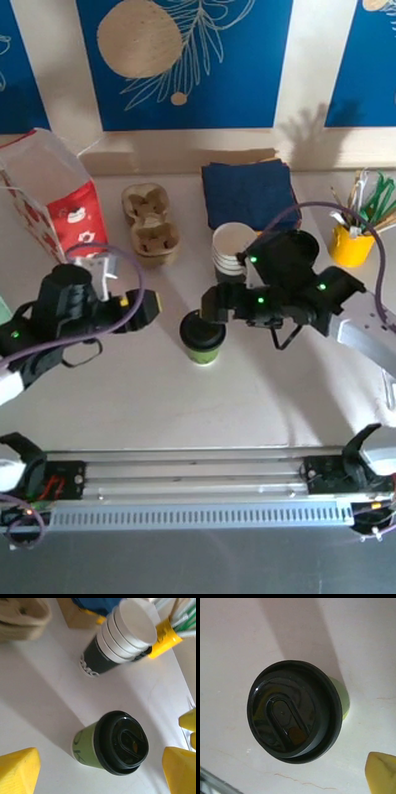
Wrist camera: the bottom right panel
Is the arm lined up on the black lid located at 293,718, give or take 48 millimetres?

yes

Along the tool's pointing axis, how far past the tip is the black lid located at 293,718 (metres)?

0.061 metres

